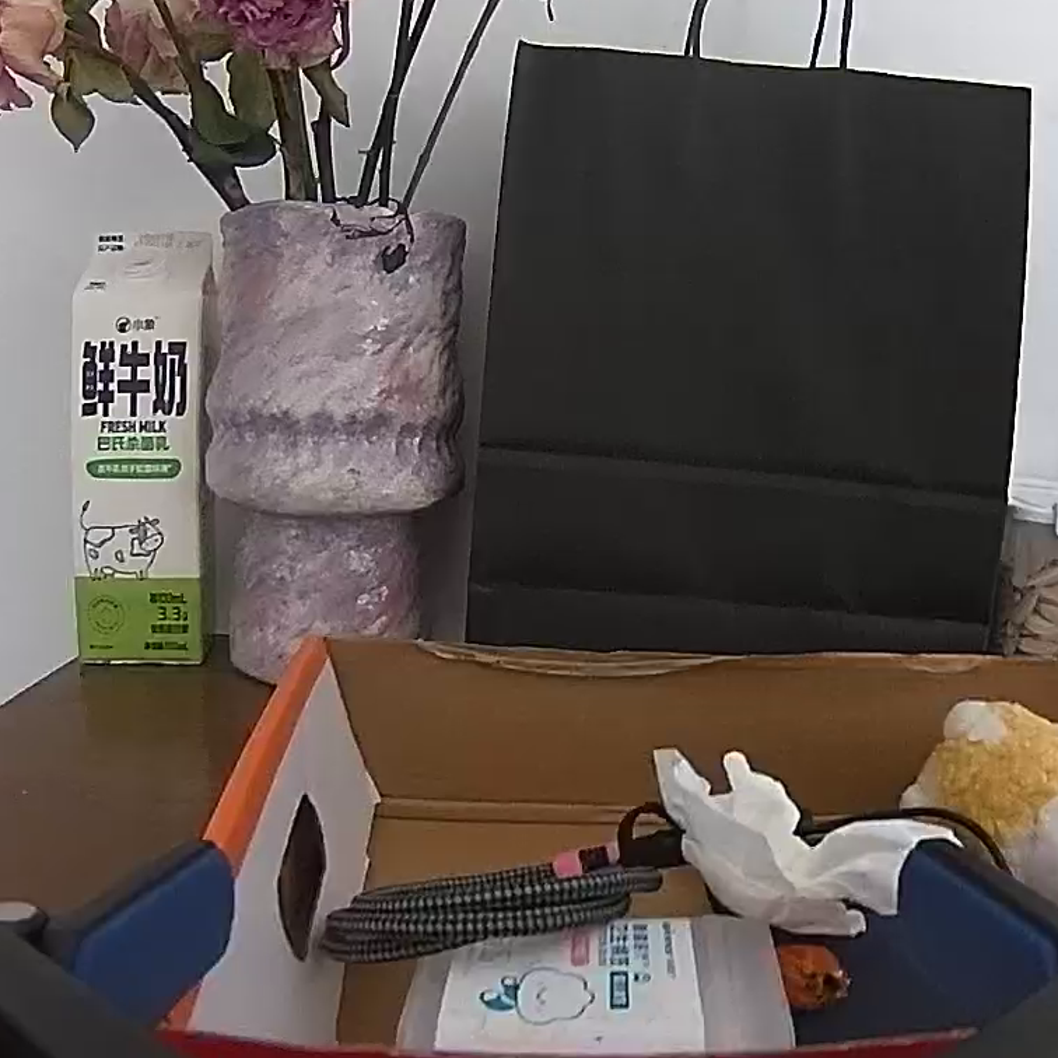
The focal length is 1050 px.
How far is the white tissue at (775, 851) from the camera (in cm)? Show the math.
Real span ≈ 3.0 cm
Edges: (752, 917), (794, 802)
Span in the image = √((794 - 752)² + (917 - 802)²) = 122 px
Depth = focal length · real span / span in the image = 1050 · 3.0 / 122 = 25.8 cm
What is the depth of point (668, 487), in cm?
48.7
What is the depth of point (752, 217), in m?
0.462
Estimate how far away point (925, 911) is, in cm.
12.4
